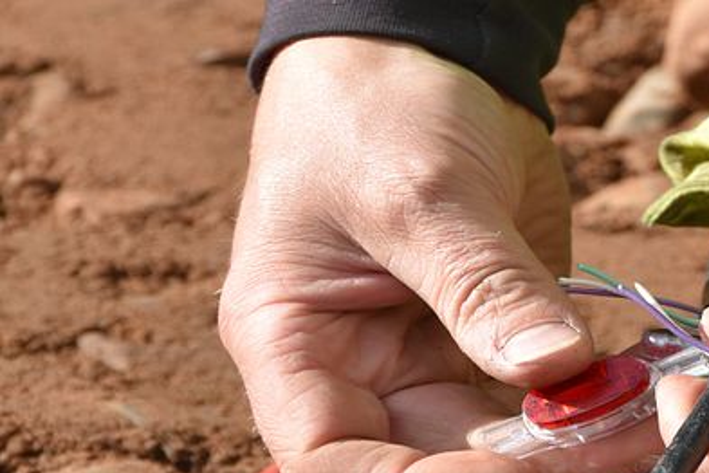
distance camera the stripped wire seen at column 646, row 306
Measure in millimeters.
564
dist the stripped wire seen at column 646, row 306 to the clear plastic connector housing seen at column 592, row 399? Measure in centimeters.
3
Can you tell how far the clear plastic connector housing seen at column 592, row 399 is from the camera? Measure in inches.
21
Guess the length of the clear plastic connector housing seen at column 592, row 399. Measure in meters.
0.05
